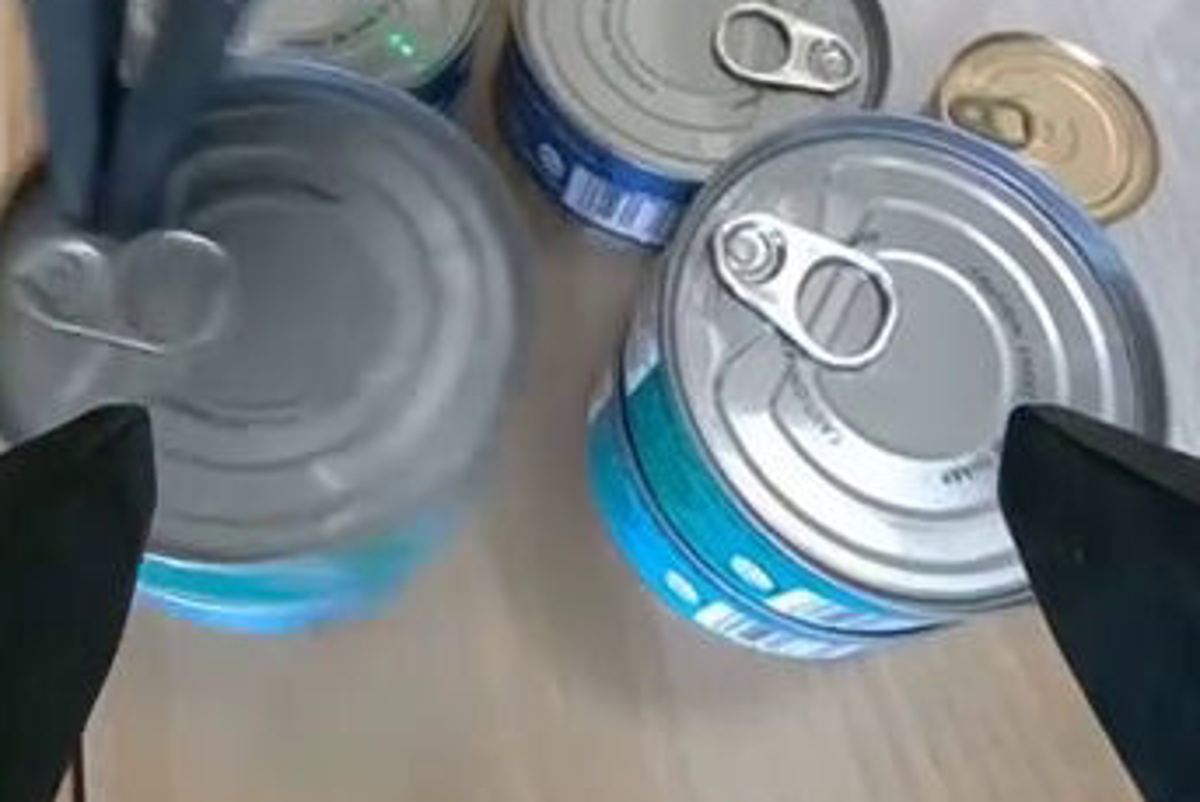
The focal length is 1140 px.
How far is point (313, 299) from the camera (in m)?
0.189
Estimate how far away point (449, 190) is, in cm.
19.8
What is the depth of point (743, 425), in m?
0.175
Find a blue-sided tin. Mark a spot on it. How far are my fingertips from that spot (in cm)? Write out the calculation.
Where the fingertips would meet: at (587, 452), depth ≈ 11.0 cm
Blue-sided tin: at (886, 295), depth ≈ 18.7 cm
Forward = object depth - fingertip depth = 18.7 - 11.0 = 7.7 cm
Right of the fingertips ≈ 5.7 cm
Down from the fingertips ≈ -1.2 cm
Distance = sqrt(forward^2 + right^2 + down^2) = sqrt(7.7^2 + 5.7^2 + (-1.2)^2) = 9.7 cm
